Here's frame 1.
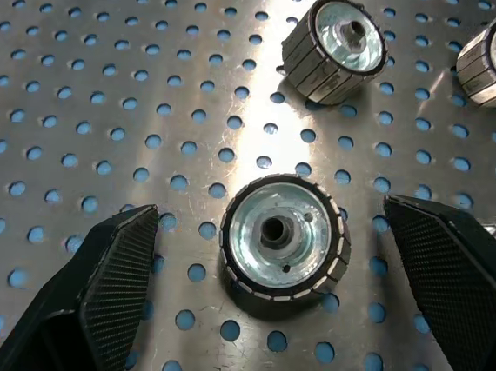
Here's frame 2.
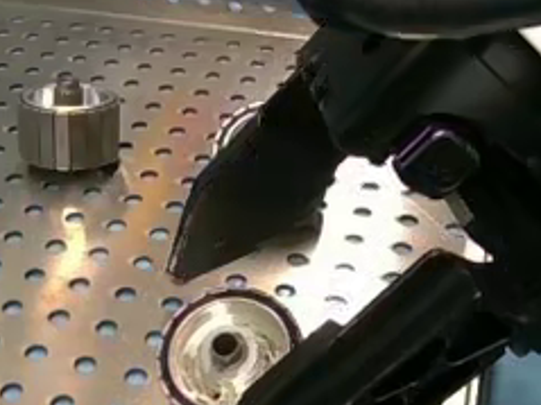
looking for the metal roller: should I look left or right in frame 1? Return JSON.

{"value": "right"}

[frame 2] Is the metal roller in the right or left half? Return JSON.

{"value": "left"}

